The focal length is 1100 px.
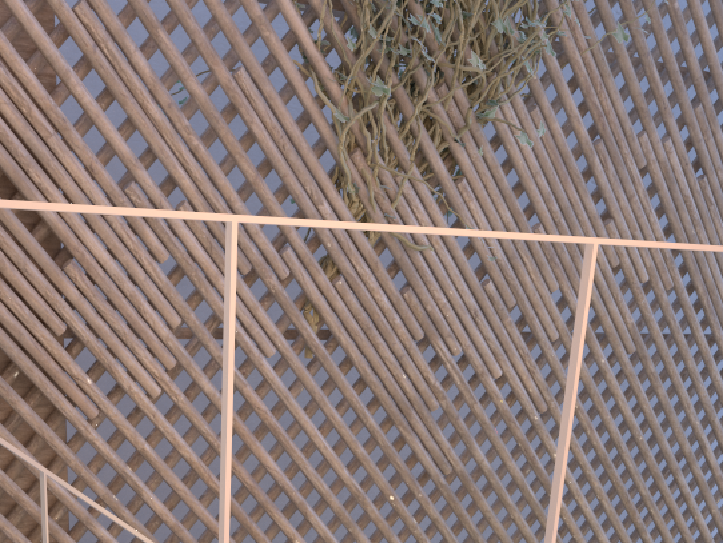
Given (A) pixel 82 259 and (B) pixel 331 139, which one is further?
(B) pixel 331 139

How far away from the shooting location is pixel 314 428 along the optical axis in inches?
126

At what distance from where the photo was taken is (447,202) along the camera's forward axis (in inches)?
139

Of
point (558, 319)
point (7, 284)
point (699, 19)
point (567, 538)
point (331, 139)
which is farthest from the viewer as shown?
point (567, 538)

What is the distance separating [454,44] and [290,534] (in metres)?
1.32

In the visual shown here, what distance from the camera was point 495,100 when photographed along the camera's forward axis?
349cm

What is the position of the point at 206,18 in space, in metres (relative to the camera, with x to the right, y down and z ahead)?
(-0.57, -0.83, 4.59)

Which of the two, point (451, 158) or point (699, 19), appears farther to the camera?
point (699, 19)

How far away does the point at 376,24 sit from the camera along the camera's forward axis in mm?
3365

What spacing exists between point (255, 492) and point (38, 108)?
3.46ft

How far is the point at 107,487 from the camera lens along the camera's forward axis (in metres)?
2.88

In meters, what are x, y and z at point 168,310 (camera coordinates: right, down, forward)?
(-0.47, 0.08, 2.91)

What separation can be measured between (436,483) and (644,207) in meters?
1.11

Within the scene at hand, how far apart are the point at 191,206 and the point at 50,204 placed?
169 centimetres

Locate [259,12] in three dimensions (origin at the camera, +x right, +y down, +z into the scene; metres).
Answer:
(-0.25, -0.56, 3.07)

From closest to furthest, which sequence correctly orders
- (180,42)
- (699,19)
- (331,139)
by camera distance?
(331,139), (699,19), (180,42)

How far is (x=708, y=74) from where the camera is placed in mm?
4264

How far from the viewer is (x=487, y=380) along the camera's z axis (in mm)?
3592

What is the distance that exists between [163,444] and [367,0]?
1.93 meters

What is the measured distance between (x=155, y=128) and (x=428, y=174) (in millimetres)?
867

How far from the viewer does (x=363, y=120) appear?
3.29 metres

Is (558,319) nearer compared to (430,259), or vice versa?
(430,259)

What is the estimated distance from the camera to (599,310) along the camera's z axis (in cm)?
388
